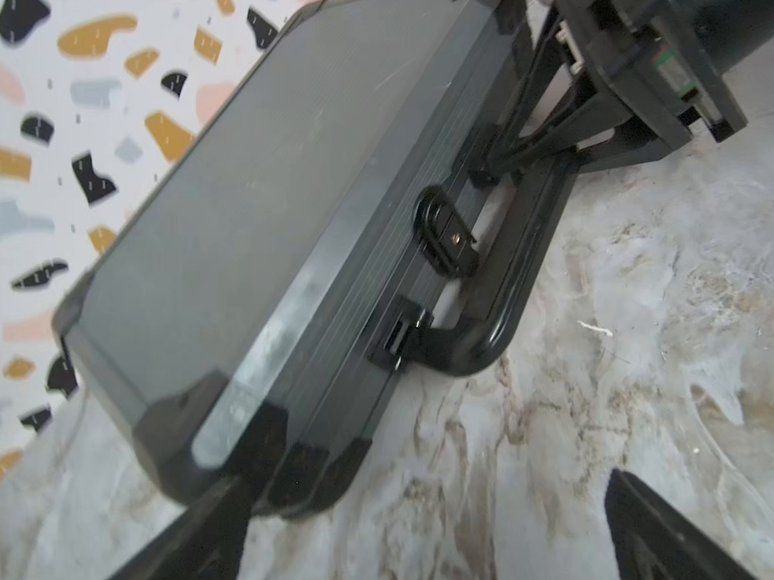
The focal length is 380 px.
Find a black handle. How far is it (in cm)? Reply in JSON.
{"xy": [461, 349], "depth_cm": 16.9}
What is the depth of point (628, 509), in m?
0.085
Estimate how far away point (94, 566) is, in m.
0.259
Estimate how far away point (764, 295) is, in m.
0.176
